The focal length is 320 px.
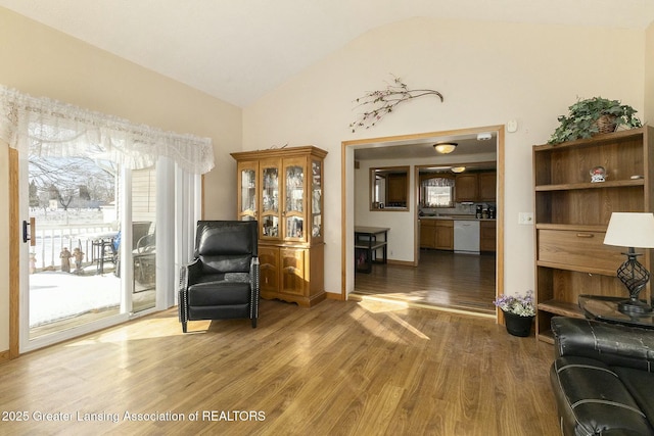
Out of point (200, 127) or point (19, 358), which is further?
point (200, 127)

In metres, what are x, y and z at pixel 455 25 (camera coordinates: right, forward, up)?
(1.36, 3.42, 2.05)

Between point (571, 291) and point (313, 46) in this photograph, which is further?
point (313, 46)

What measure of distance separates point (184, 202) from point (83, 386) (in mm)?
2144

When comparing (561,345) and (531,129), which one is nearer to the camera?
(561,345)

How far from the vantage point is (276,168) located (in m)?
4.05

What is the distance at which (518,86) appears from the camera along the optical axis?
3137mm

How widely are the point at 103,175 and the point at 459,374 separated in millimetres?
3628

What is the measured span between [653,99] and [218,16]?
376 cm

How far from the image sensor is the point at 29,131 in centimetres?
246

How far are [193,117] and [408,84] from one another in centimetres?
258

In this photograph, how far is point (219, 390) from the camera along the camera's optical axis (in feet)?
6.86

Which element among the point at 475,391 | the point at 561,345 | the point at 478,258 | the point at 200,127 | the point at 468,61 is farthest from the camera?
the point at 478,258

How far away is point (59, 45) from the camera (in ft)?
8.86

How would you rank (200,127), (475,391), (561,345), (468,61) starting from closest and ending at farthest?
(561,345)
(475,391)
(468,61)
(200,127)

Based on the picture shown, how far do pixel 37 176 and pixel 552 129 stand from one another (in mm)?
4581

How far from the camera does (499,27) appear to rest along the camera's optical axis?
10.5 ft

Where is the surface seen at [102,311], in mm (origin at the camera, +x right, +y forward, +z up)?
(-2266, 3244, -950)

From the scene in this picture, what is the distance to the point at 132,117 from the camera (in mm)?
3240

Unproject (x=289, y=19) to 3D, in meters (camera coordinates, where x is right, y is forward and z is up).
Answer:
(-0.39, 3.33, 2.06)

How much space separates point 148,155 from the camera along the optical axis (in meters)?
3.35

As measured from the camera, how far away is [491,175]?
7957 mm

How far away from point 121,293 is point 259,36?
3.09 meters
